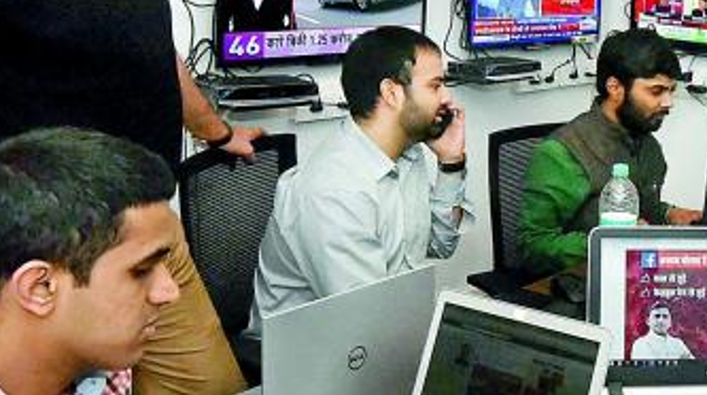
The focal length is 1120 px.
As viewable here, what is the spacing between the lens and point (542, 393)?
56.2 inches

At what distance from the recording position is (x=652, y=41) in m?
2.79

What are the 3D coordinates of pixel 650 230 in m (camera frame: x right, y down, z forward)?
(0.48, 0.05, 1.80)

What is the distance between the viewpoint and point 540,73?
446cm

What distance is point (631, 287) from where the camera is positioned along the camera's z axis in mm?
1806

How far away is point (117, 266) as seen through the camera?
3.72 ft

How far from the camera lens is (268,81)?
10.7ft

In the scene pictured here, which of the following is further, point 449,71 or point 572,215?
point 449,71

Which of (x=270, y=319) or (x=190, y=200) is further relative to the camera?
(x=190, y=200)

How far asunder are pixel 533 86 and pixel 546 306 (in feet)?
7.41

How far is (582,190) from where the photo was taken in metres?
2.70

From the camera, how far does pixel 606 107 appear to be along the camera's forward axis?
2.83 meters

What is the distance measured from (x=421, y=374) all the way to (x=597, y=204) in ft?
4.39

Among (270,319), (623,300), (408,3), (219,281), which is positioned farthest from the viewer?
(408,3)

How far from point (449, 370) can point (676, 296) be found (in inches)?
19.4

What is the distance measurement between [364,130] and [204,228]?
1.57ft

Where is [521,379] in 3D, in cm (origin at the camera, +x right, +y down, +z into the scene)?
(22, 24, 145)

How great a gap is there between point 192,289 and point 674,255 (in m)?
0.86

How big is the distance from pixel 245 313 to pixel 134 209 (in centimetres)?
163

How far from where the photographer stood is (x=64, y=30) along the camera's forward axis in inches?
73.9

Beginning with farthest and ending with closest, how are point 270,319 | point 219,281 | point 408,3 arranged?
1. point 408,3
2. point 219,281
3. point 270,319

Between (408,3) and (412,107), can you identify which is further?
(408,3)

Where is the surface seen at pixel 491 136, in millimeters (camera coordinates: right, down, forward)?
(392, -172, 3156)
